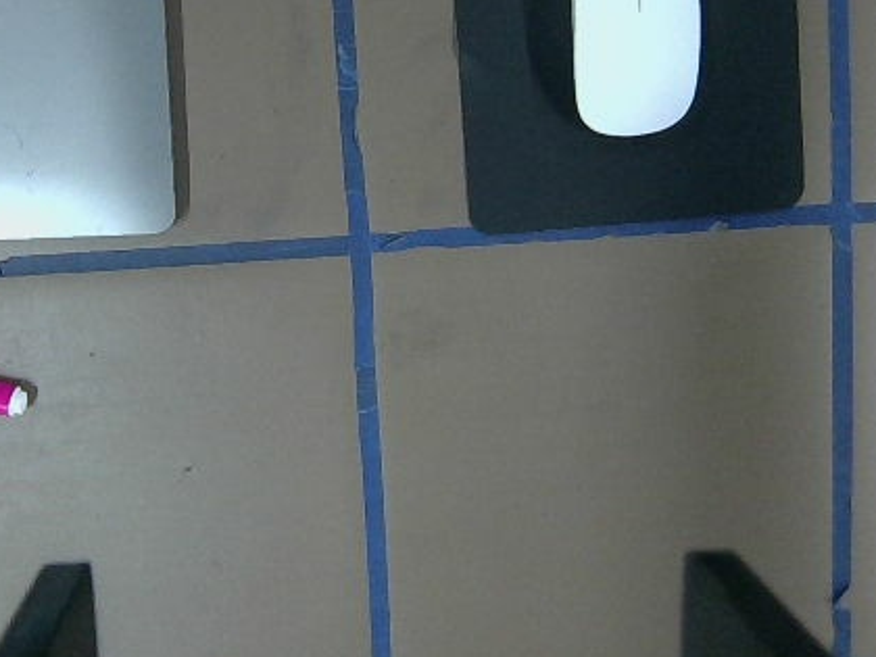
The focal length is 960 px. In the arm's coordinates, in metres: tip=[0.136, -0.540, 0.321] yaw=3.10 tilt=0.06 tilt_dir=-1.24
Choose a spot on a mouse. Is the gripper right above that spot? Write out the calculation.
Mouse: at (633, 9)
Going straight down, the gripper lands at: (351, 318)
Offset right in the image ≈ 0.133 m
Offset up in the image ≈ 0.146 m
Image right, in the arm's axes = (cos(yaw), sin(yaw)) = (cos(3.10), sin(3.10)) = (-0.999, 0.042)
Image up, in the arm's axes = (-sin(yaw), cos(yaw)) = (-0.042, -0.999)
Move = offset right * image right + offset up * image up = 0.133 * (-0.999, 0.042) + 0.146 * (-0.042, -0.999) = (-0.139, -0.140) m
Goal = tip + move = (0.136, -0.540) + (-0.139, -0.140) = (-0.003, -0.680) m
Length of the move = sqrt((-0.139)^2 + (-0.140)^2) = 0.197 m
Lined up (within 0.02 m)? 0.197 >= 0.02, so no
